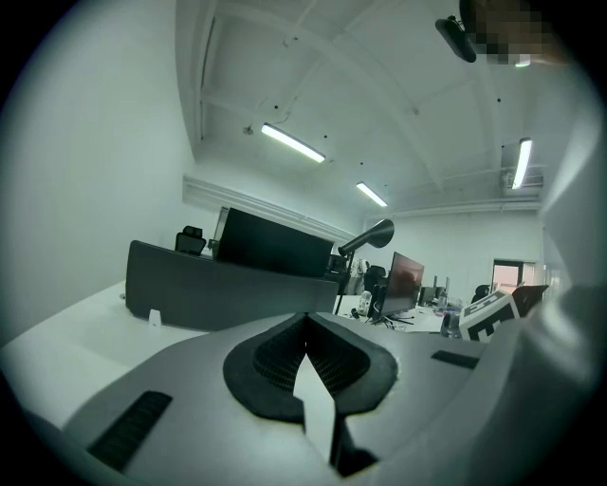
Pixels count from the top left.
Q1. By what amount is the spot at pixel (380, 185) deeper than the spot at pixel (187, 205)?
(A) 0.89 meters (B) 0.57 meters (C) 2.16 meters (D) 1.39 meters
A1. A

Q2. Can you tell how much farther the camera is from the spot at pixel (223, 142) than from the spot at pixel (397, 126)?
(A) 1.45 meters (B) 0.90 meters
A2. B

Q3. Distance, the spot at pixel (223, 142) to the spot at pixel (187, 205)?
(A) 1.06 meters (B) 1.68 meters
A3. B

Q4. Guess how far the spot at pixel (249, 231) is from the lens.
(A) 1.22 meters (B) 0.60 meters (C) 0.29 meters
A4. B

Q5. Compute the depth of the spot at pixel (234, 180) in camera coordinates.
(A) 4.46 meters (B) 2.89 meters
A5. B

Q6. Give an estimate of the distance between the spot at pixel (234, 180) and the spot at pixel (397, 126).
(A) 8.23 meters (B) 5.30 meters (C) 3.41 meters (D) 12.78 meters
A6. C

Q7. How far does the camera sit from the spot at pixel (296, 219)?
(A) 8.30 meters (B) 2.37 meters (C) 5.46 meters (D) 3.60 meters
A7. D

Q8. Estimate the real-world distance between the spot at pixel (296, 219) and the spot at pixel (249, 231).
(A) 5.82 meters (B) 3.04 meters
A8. B

